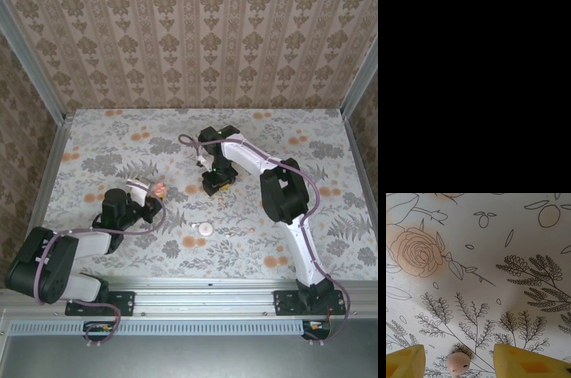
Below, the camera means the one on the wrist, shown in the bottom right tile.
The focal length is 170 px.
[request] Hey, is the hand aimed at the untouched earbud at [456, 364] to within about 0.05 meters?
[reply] Yes.
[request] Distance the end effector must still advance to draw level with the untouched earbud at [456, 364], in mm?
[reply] 13 millimeters.
